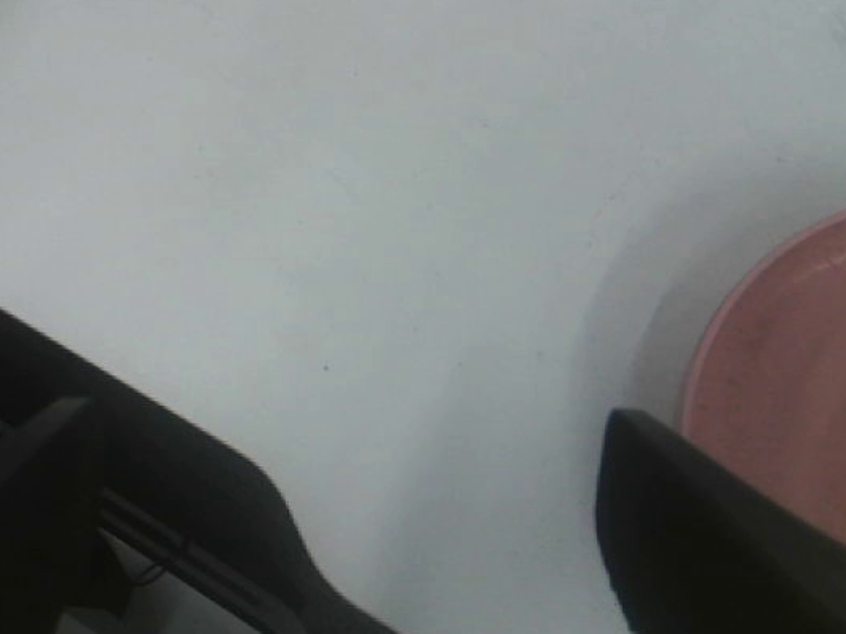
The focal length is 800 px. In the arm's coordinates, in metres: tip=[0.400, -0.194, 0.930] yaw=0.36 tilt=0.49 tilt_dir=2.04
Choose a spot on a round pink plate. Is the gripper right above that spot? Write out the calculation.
Round pink plate: at (779, 379)
Spot straight below the gripper: (376, 395)
Error right in the image ≈ 0.148 m
Error up in the image ≈ 0.007 m
Image right, in the arm's axes = (cos(yaw), sin(yaw)) = (cos(0.36), sin(0.36)) = (0.936, 0.352)
Image up, in the arm's axes = (-sin(yaw), cos(yaw)) = (-0.352, 0.936)
Move = error right · image right + error up · image up = 0.148 · (0.936, 0.352) + 0.007 · (-0.352, 0.936) = (0.136, 0.059) m
New position = tip + move = (0.400, -0.194) + (0.136, 0.059) = (0.536, -0.135) m
Length of the move = √(0.136² + 0.059²) = 0.148 m
Lined up (within 0.02 m)? 0.148 ≥ 0.02, so no
